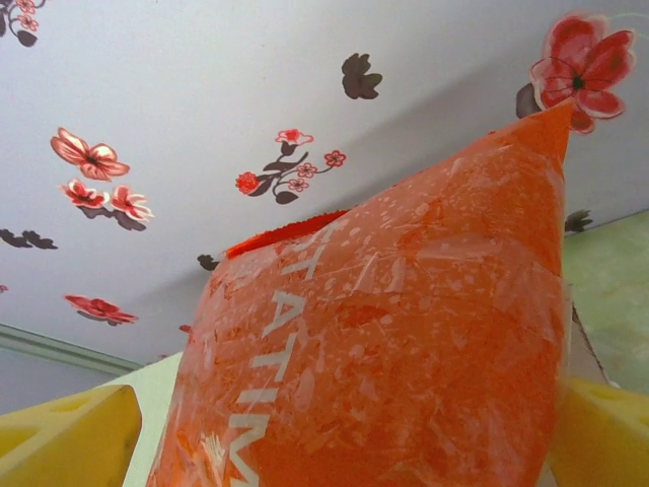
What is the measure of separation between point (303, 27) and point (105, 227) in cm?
35.0

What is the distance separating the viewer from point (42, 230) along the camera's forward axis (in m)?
0.486

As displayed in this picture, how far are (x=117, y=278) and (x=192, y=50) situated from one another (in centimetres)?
39.9

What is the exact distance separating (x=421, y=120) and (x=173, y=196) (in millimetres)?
273

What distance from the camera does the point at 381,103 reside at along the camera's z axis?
0.337 meters

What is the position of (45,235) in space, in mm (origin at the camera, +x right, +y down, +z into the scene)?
(-357, -11, 494)

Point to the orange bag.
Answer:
(385, 335)

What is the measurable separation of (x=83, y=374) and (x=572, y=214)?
908 mm

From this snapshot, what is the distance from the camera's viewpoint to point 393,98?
1.092ft

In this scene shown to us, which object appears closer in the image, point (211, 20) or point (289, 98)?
point (211, 20)

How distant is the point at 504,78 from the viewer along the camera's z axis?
316 mm

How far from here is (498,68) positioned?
0.309 m

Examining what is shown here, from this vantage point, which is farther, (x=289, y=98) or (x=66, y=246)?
(x=66, y=246)

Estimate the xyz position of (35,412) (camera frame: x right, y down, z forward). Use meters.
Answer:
(-0.057, 0.033, 0.076)

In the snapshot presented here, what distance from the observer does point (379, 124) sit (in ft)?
1.162

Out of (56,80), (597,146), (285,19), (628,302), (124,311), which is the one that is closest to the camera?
(285,19)

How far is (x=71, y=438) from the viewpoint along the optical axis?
7.1 cm

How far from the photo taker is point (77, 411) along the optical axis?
0.249 ft
